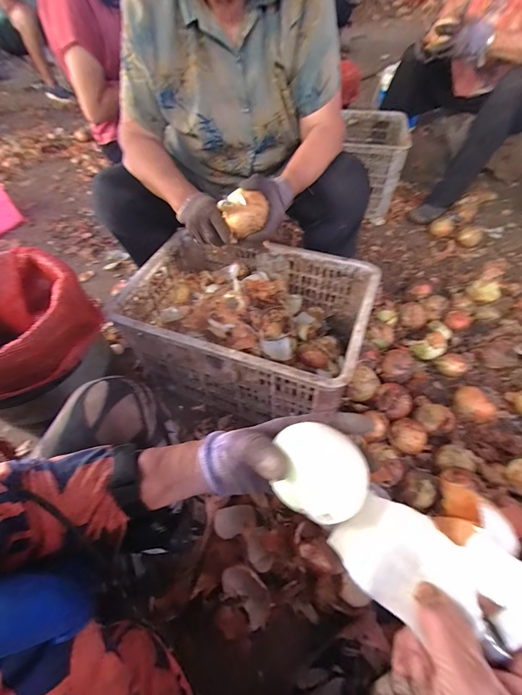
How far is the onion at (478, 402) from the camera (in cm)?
75.5
